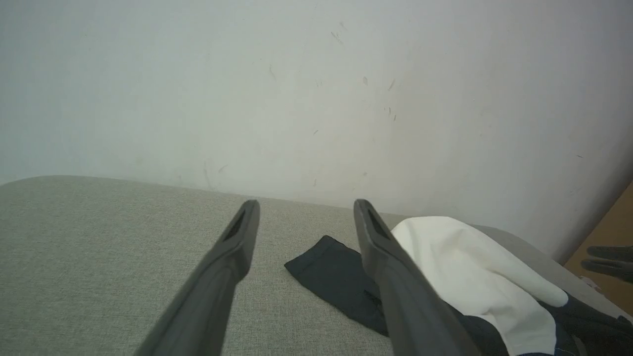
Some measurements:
Prompt: Find the real distance, not the image one, between the point at x=407, y=53 and the point at x=233, y=121. I need it in metres.
Response: about 0.407 m

Prompt: Now find how far the point at x=167, y=66 is from the point at x=302, y=200. I need it in metres.
Response: about 0.414 m

Prompt: How far does the camera sit from the point at x=302, y=200 (metres)?
Response: about 0.633 m

Prompt: Find the depth of the point at x=167, y=66. I need it in metres.
Response: about 0.472 m

